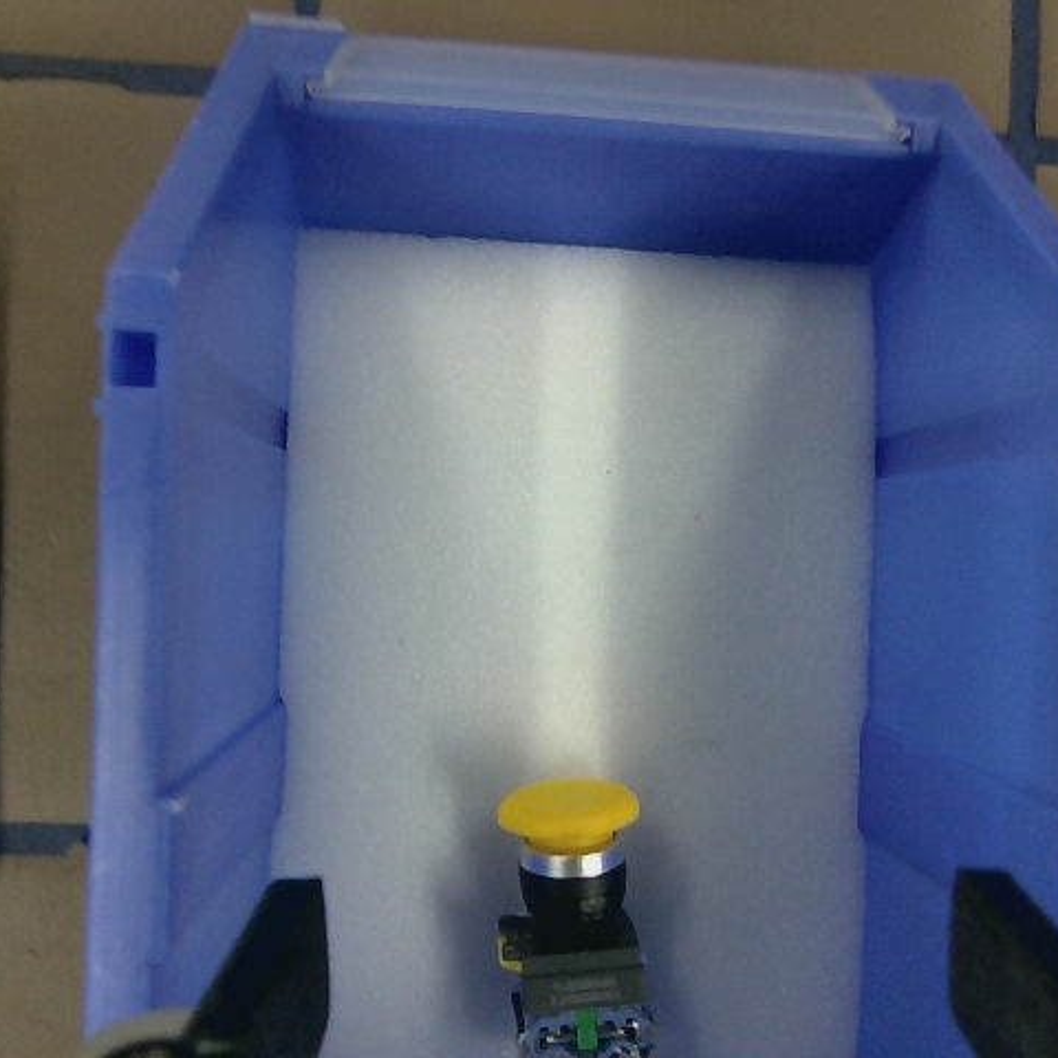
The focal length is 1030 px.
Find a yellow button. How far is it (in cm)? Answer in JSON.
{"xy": [565, 816], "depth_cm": 27.4}
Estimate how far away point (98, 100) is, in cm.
32.4
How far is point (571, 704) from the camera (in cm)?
30.2
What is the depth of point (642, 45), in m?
0.338
